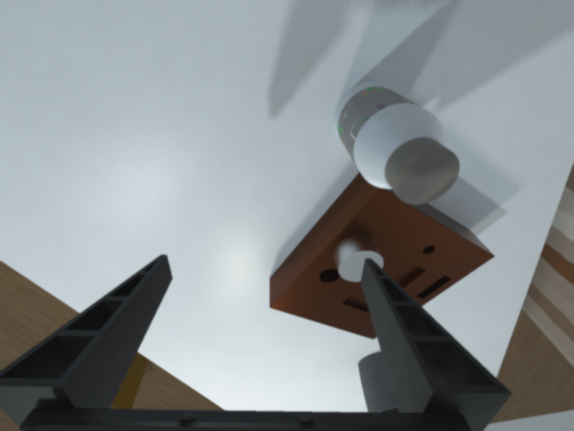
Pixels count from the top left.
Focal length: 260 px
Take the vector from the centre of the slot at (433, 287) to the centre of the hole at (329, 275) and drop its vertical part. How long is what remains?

about 5 inches

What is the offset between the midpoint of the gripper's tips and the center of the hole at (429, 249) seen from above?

about 6 inches

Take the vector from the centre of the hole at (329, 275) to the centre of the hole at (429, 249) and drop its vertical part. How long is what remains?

about 4 inches

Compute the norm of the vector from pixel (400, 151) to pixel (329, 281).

about 6 inches

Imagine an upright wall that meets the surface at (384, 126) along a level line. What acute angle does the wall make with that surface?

about 29 degrees

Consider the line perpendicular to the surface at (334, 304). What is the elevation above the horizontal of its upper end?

about 90 degrees

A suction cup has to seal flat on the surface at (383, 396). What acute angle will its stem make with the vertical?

about 89 degrees

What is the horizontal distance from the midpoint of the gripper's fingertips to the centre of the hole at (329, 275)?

about 4 inches

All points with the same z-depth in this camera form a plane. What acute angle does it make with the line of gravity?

about 53 degrees

